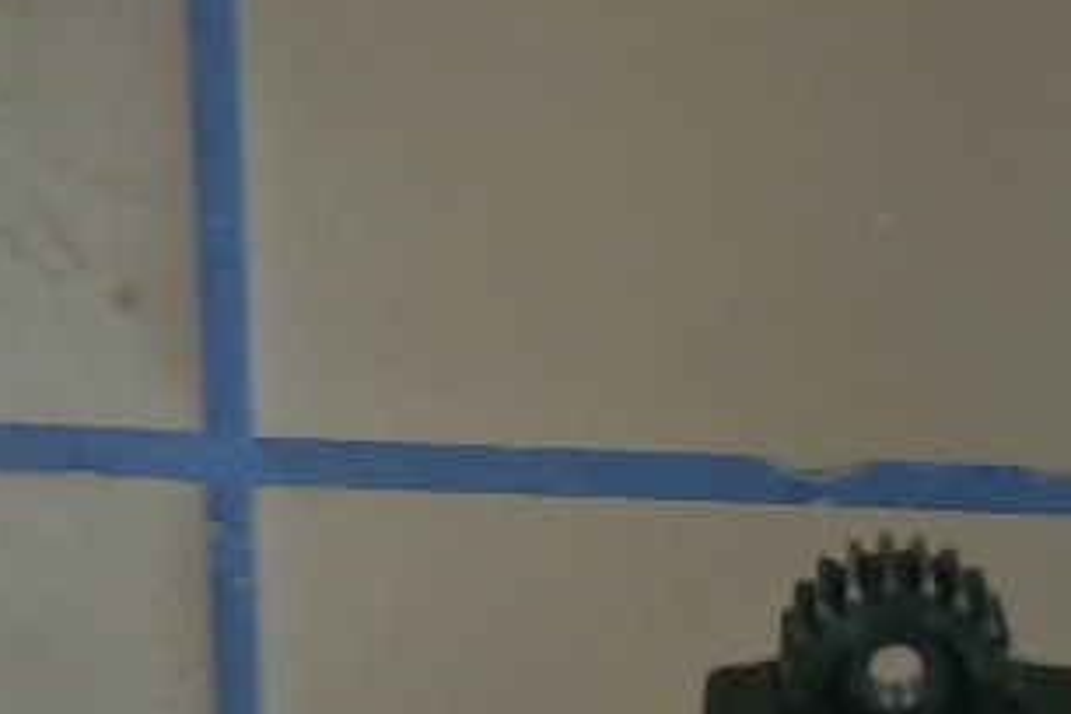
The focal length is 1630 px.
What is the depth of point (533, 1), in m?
0.31
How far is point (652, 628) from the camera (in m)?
0.33
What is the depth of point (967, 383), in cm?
31.7
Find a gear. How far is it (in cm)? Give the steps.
Location: (901, 684)
Endpoints: (782, 668), (1016, 668)
Span in pixels = 1016 - 782 = 234 px
Actual span ≈ 2.3 cm
Depth = focal length * actual span / span in pixels = 1630 * 2.3 / 234 = 16.0 cm
